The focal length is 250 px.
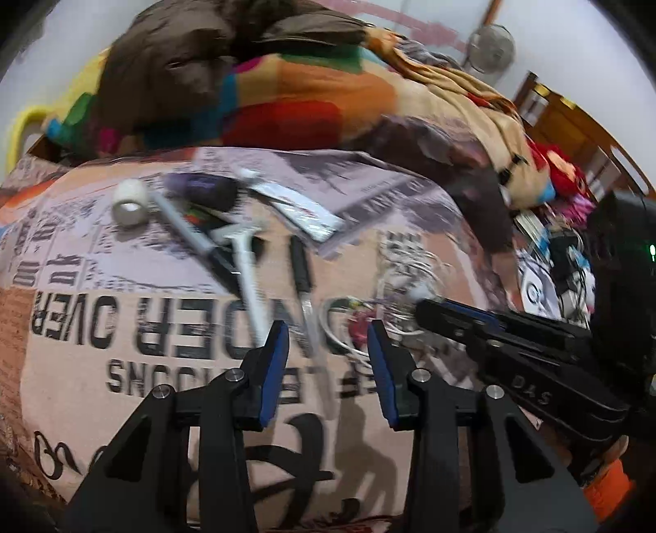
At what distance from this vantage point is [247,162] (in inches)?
9.35

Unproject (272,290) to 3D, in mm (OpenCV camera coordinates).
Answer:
(-39, 19, 170)

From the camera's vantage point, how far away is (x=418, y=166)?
35.3 cm

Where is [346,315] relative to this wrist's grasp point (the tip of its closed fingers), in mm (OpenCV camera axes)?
(13, 1, 42)

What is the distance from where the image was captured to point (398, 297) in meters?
0.190

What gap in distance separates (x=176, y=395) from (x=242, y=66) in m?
0.393

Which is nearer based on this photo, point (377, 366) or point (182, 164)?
point (377, 366)

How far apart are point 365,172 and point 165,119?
262mm

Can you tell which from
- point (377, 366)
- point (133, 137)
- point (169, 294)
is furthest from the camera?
point (133, 137)

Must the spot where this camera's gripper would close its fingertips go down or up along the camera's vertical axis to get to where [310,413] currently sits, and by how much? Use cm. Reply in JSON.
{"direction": "down", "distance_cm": 5.5}

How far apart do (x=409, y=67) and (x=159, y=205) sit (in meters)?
0.575

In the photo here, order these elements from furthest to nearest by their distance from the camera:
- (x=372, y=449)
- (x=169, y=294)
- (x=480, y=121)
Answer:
(x=480, y=121)
(x=169, y=294)
(x=372, y=449)

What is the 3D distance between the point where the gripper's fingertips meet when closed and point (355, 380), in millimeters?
47

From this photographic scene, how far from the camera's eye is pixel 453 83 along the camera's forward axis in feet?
1.487

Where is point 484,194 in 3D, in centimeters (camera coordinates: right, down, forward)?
(24.4, -10.9, 32.8)

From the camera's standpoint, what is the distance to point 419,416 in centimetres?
6.2

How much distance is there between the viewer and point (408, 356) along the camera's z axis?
9.0 cm

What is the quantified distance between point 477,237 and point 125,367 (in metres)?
0.459

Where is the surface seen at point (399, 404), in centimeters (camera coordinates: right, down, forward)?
(2.2, 4.4, 6.7)

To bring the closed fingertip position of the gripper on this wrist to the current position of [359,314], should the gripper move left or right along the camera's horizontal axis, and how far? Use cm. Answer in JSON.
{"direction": "right", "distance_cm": 2.2}

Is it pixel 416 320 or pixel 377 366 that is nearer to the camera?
pixel 377 366

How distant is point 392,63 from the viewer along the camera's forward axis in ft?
1.373

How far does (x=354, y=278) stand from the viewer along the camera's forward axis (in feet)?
0.625

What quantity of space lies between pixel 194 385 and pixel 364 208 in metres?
0.204

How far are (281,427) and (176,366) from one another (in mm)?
74

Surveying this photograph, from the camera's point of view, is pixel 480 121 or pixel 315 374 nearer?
pixel 315 374

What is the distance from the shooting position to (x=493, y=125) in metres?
0.431
